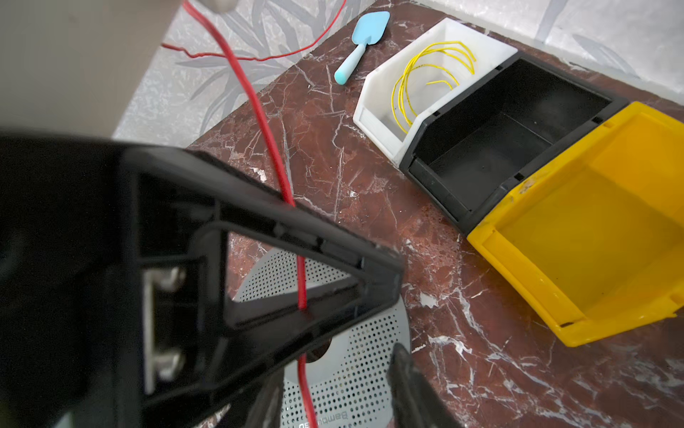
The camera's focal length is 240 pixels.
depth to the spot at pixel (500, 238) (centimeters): 24.3
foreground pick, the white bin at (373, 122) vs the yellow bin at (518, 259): yellow bin
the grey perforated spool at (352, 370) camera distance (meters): 0.218
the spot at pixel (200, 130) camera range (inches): 24.6
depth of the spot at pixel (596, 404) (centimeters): 21.0
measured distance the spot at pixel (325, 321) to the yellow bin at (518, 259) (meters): 0.238
